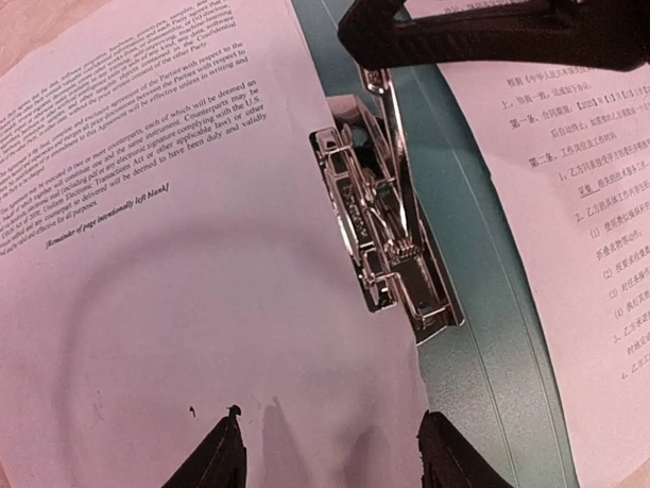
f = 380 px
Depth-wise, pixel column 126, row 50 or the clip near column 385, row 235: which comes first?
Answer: clip near column 385, row 235
